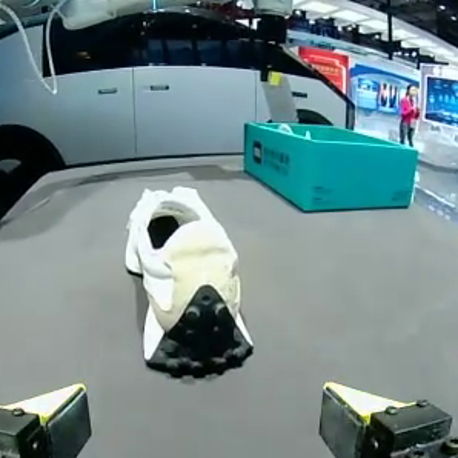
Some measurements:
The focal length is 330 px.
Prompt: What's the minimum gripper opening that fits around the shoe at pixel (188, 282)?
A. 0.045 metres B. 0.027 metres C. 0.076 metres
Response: C. 0.076 metres

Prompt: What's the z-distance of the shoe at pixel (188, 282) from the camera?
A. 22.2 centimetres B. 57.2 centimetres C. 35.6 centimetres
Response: A. 22.2 centimetres

